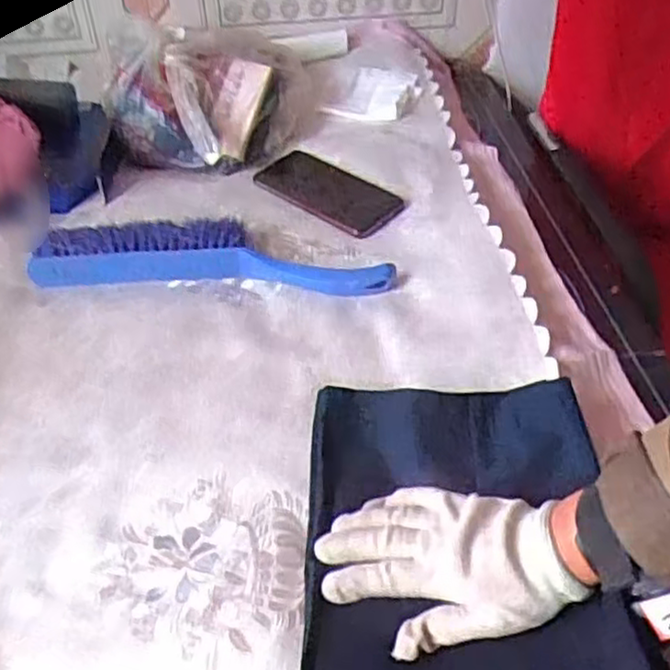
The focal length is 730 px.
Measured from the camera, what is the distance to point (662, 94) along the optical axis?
0.915m

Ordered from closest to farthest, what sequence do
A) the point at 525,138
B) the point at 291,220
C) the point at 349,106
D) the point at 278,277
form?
the point at 278,277 < the point at 291,220 < the point at 349,106 < the point at 525,138

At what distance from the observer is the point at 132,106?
84.7 cm

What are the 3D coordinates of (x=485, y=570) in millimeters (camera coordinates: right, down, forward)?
(88, 139, 429)

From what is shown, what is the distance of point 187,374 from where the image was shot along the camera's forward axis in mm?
623

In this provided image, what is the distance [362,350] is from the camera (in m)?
0.632

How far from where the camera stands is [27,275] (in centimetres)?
71.1

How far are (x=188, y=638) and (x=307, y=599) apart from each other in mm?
77

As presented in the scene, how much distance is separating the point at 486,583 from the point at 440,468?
0.117 meters

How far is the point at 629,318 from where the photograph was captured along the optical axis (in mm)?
689

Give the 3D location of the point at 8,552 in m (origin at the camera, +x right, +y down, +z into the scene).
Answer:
(-0.221, 0.147, 0.493)

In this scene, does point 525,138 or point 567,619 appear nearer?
point 567,619

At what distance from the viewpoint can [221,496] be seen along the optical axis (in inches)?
20.32

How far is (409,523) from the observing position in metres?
0.480

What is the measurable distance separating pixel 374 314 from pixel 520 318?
0.422ft

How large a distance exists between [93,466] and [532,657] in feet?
1.092

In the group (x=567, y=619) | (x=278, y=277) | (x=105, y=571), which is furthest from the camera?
(x=278, y=277)

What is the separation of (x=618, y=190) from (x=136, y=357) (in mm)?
770

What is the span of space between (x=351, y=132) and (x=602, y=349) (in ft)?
1.453

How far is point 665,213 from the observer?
112.7 cm

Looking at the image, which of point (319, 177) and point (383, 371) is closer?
point (383, 371)

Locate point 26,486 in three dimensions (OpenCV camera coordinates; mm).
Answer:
(-226, 111, 532)
